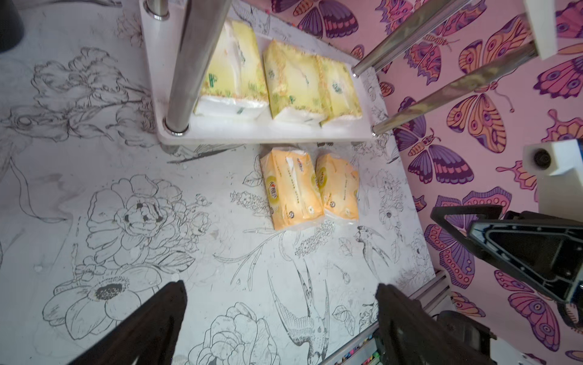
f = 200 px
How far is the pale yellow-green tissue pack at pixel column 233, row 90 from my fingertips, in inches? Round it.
9 in
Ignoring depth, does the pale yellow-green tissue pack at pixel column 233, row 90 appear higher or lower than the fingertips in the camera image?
higher
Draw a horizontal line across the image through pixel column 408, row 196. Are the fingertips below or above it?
below
